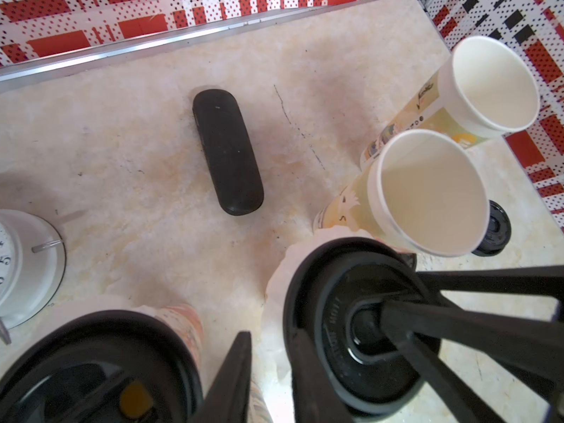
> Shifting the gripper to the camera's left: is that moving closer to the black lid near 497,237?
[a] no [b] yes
a
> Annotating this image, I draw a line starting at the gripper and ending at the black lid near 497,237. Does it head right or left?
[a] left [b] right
b
